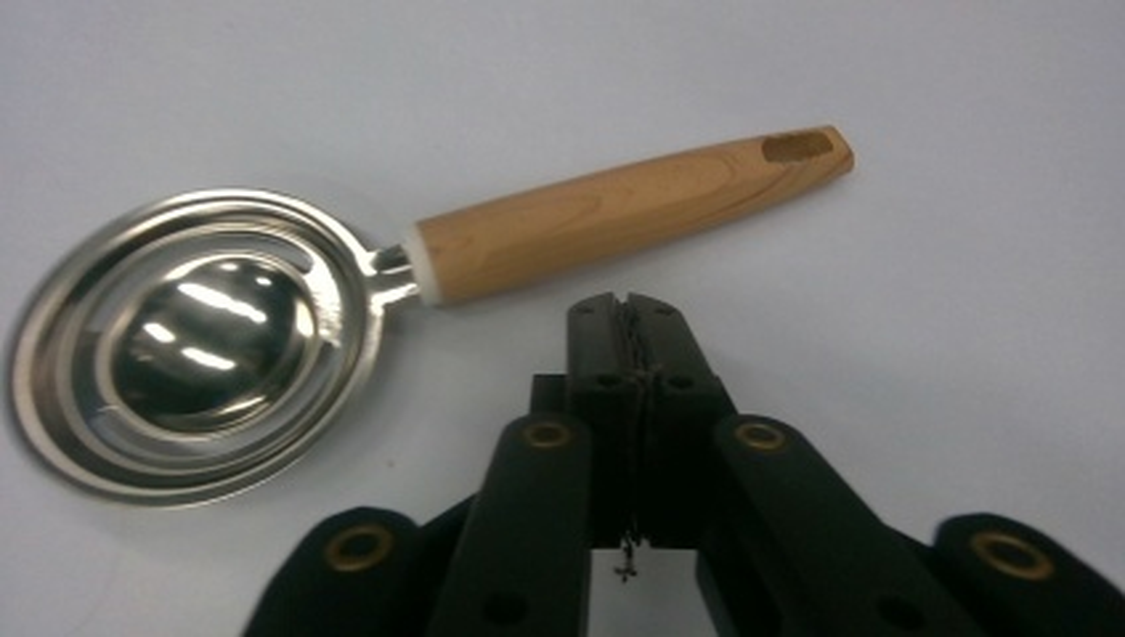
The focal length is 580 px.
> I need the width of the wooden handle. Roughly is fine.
0.02 m.
